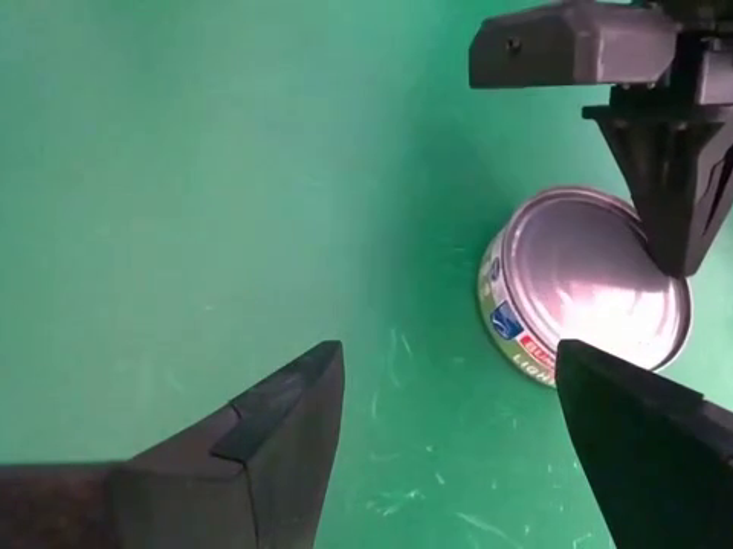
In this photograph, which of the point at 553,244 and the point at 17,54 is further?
the point at 17,54

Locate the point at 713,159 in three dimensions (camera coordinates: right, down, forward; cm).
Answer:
(12.6, -4.2, 16.9)

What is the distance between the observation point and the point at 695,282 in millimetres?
241

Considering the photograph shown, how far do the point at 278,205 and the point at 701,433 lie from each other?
182 millimetres

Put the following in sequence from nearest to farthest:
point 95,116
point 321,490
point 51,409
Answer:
point 321,490
point 51,409
point 95,116

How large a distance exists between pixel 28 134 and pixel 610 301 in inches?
9.55

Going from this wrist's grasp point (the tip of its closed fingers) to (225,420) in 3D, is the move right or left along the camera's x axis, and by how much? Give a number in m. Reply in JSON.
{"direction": "left", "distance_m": 0.040}

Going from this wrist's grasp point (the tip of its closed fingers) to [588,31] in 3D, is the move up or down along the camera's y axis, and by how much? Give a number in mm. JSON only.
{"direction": "up", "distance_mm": 81}

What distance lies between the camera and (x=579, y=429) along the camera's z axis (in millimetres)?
91

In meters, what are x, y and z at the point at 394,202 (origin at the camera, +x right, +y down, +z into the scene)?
(0.014, -0.033, 0.228)

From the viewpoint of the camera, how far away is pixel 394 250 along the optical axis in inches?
8.54

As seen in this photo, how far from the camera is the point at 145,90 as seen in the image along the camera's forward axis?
0.750 feet

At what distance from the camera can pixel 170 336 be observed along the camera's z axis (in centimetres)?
18.5

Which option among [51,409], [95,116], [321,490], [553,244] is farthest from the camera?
[95,116]

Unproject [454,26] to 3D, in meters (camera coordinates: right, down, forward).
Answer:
(0.052, -0.147, 0.290)

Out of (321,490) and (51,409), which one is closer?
(321,490)

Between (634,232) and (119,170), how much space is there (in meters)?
0.22

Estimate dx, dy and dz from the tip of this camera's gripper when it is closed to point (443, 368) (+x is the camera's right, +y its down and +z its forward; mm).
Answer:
(11, 19, 91)

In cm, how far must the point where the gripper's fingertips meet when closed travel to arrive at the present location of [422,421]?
8.8

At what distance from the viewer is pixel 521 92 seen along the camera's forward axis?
0.908 feet

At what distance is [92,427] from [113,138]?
118 mm

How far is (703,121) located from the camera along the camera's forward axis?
0.15m

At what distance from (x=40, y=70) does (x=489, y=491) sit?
25.4 cm

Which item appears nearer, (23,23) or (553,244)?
(553,244)

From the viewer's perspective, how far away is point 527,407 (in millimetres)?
197

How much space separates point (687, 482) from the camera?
2.39 inches

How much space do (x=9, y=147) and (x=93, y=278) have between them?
6.7 cm
